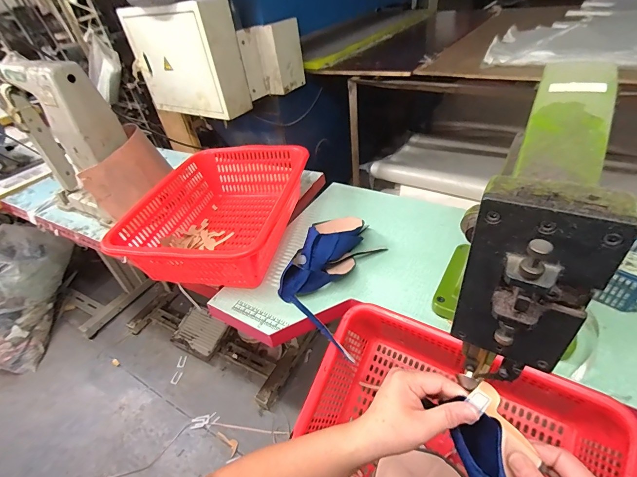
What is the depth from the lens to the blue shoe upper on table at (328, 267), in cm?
64.2
